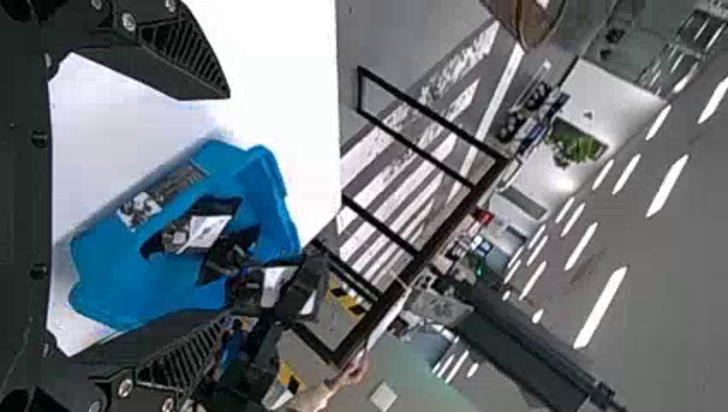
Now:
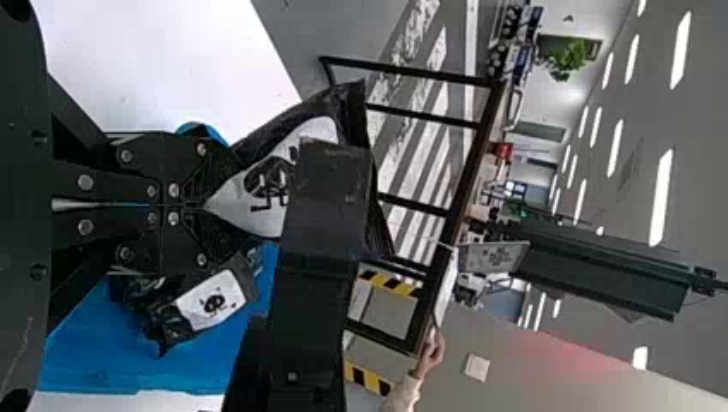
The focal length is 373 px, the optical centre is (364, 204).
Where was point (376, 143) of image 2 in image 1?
[377, 158]
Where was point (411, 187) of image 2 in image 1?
[389, 209]
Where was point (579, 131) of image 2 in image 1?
[558, 216]
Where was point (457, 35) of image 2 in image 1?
[487, 90]
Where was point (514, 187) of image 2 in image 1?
[480, 244]
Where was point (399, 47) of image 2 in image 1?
[431, 82]
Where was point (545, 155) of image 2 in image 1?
[519, 225]
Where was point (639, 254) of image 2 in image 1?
[560, 353]
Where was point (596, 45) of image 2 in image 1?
[602, 148]
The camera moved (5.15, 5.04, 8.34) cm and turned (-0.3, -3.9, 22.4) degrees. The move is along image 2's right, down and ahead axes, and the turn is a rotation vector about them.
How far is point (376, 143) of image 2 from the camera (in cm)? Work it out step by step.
In image 1: (377, 158)
Lens distortion: small
With the camera's turn undone = (377, 158) rotated by (0.3, 3.9, -22.4) degrees = (383, 150)
Shift in x = 383 − 376 = 7 px, too small to triangulate
Estimated depth ≈ 300.7 cm
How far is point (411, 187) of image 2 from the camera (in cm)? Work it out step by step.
In image 1: (389, 209)
Lens distortion: small
With the camera's turn undone = (389, 209) rotated by (0.3, 3.9, -22.4) degrees = (414, 192)
Shift in y = 192 − 187 = 5 px, too small to triangulate
Estimated depth ≈ 428.7 cm
